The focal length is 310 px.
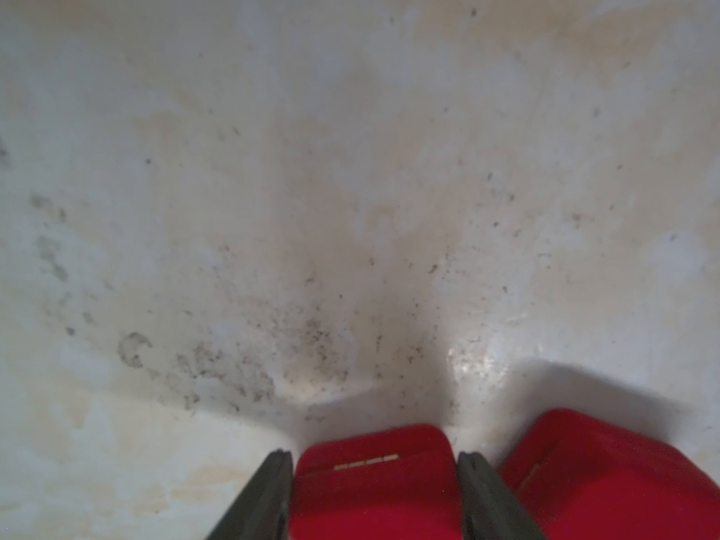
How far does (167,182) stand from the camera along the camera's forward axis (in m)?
0.08

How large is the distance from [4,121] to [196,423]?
88mm

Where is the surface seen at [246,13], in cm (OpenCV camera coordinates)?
(-2.3, -4.8, 6.5)

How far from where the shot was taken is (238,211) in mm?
78

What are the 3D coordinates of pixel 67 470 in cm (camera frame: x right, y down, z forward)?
(-10.5, 6.7, 10.9)

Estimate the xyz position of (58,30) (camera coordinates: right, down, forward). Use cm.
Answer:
(-6.1, -4.5, 6.6)

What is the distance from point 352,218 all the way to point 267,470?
6.6 centimetres

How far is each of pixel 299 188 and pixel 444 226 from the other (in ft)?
0.12

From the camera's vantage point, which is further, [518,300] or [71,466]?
[71,466]

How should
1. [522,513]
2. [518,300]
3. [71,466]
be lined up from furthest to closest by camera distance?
[71,466]
[518,300]
[522,513]

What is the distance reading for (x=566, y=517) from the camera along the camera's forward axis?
86 millimetres

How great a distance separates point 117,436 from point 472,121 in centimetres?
14.1

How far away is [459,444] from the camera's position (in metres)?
0.10

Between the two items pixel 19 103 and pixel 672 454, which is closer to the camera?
pixel 19 103

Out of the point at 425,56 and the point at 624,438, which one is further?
the point at 624,438

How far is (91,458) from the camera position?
0.11 m

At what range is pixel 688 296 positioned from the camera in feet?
0.28

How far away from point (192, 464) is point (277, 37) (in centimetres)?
12.5

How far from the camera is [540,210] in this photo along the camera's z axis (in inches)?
3.06

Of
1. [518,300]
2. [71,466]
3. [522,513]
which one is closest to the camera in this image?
[522,513]

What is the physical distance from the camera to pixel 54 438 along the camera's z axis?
10.3cm

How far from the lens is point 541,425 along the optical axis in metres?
0.10

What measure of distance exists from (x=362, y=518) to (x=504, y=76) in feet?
0.35
